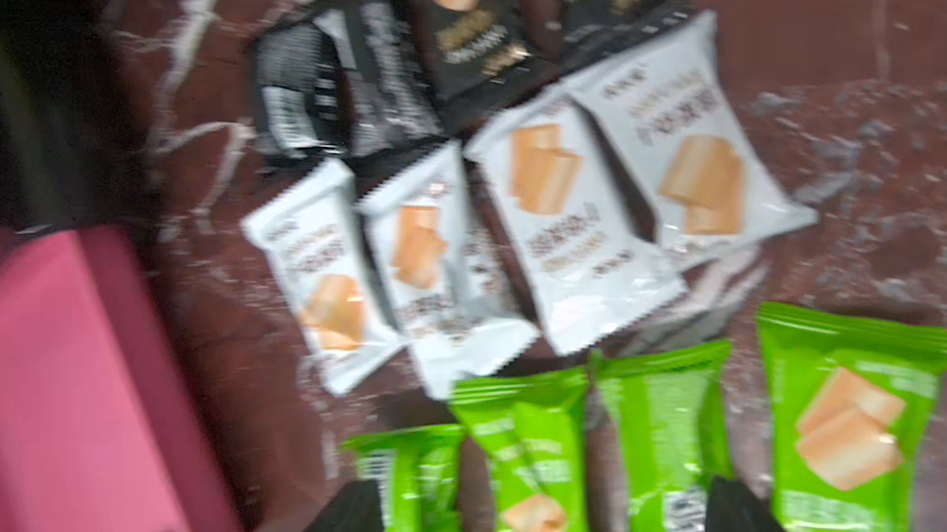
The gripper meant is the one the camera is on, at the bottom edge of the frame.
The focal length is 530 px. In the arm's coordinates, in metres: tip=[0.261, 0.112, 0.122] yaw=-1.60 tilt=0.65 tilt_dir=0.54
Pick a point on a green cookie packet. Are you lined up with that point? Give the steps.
Green cookie packet: pixel (523, 416)
Where the gripper would land, going straight down: (645, 386)
Error right in the image ≈ -0.045 m
Error up in the image ≈ -0.014 m
Image right, in the arm's axes = (cos(yaw), sin(yaw)) = (cos(-1.60), sin(-1.60)) = (-0.029, -1.000)
Image up, in the arm's axes = (-sin(yaw), cos(yaw)) = (1.000, -0.029)
Move = error right · image right + error up · image up = -0.045 · (-0.029, -1.000) + (-0.014) · (1.000, -0.029) = (-0.013, 0.045) m
Goal = tip + move = (0.261, 0.112) + (-0.013, 0.045) = (0.248, 0.157) m
Distance to move = √((-0.013)² + 0.045²) = 0.047 m
Lined up (within 0.02 m)? 0.047 ≥ 0.02, so no
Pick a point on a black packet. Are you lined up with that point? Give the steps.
Black packet: pixel (624, 5)
Where the gripper would land, going straight down: (645, 386)
Error right in the image ≈ -0.005 m
Error up in the image ≈ 0.121 m
Image right, in the arm's axes = (cos(yaw), sin(yaw)) = (cos(-1.60), sin(-1.60)) = (-0.029, -1.000)
Image up, in the arm's axes = (-sin(yaw), cos(yaw)) = (1.000, -0.029)
Move = error right · image right + error up · image up = -0.005 · (-0.029, -1.000) + 0.121 · (1.000, -0.029) = (0.121, 0.001) m
Goal = tip + move = (0.261, 0.112) + (0.121, 0.001) = (0.382, 0.113) m
Distance to move = √(0.121² + 0.001²) = 0.121 m
Lined up (within 0.02 m)? 0.121 ≥ 0.02, so no
